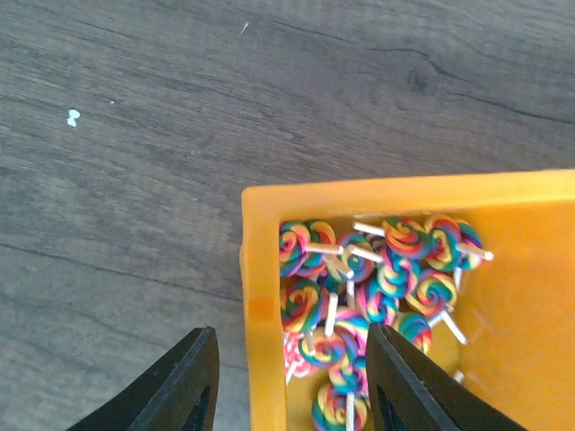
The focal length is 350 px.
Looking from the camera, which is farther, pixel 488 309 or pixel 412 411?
pixel 488 309

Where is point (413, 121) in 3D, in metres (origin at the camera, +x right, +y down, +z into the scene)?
(0.066, -0.052, 0.190)

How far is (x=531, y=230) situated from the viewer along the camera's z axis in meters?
0.147

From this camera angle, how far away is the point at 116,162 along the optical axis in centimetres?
17.0

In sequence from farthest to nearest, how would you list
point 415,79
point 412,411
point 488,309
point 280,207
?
1. point 415,79
2. point 488,309
3. point 280,207
4. point 412,411

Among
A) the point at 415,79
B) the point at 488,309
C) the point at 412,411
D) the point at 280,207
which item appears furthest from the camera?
the point at 415,79

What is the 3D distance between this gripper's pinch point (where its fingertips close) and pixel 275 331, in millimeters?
6

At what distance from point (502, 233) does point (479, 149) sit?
55mm

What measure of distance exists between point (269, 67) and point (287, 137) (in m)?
0.038

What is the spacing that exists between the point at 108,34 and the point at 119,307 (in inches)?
5.26

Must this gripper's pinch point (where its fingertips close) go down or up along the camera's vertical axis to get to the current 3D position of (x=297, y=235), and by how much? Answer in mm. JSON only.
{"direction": "up", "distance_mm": 27}

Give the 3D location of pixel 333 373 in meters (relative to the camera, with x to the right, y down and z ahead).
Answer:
(0.020, 0.073, 0.164)

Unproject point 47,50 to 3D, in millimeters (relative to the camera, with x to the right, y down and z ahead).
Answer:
(-118, -81, 168)

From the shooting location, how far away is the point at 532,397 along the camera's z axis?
0.146 m

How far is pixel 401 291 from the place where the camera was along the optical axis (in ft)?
0.537

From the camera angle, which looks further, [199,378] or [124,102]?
[124,102]

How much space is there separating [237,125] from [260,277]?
104mm

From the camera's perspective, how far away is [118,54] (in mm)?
172

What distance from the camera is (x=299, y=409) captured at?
0.559ft

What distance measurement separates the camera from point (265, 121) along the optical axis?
0.180m

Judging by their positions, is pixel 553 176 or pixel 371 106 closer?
pixel 553 176

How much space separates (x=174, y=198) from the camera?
0.567ft

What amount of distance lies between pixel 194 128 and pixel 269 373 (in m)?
0.125

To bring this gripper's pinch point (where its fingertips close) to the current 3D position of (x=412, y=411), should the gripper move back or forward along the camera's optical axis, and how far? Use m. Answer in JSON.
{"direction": "back", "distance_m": 0.032}

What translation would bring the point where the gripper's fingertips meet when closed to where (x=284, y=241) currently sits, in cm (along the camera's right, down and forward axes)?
(-0.4, -2.5, 5.6)

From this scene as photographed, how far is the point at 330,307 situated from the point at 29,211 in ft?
0.484

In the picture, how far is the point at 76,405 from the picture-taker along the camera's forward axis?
0.164 m
